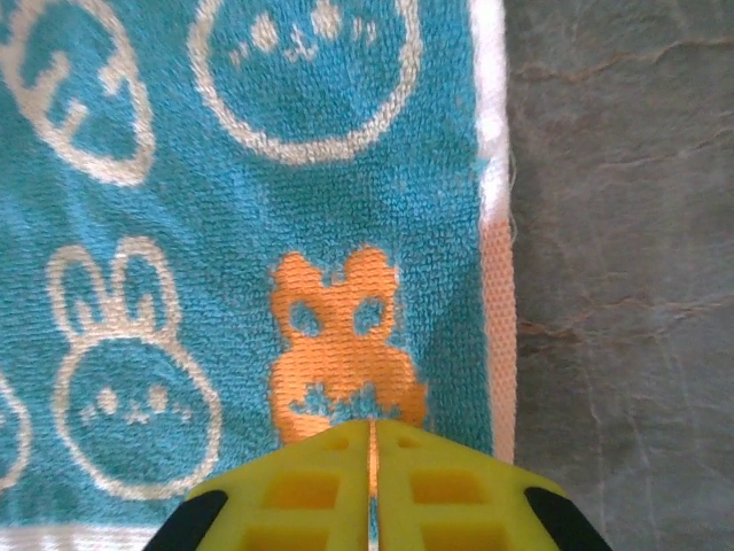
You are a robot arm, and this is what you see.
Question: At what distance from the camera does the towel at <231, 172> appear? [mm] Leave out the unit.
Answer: 103

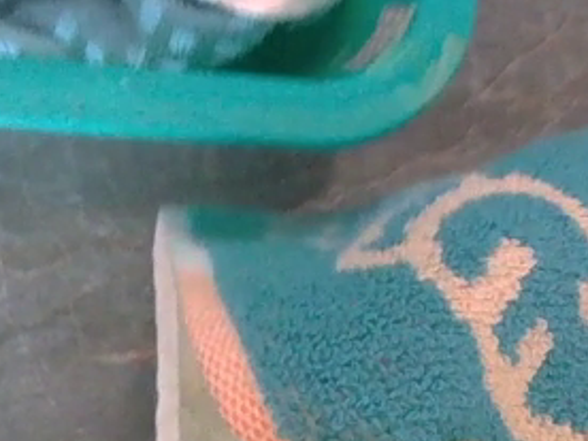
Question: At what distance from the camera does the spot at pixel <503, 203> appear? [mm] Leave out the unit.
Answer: 118

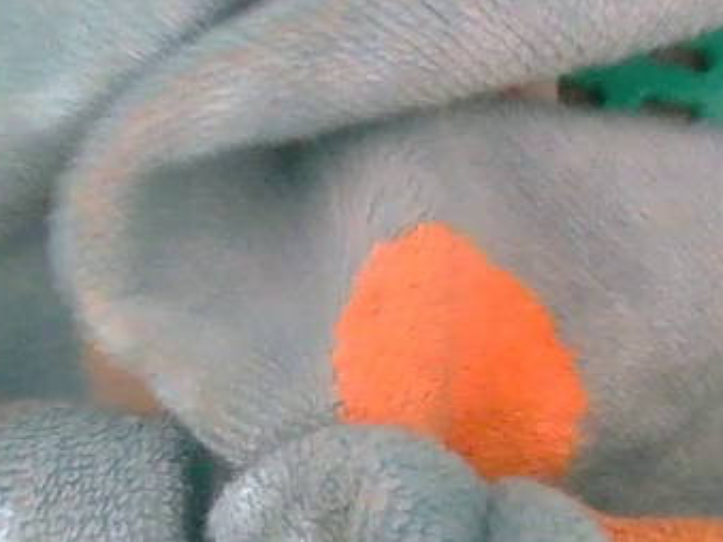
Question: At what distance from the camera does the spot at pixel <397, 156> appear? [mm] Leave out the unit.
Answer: 128

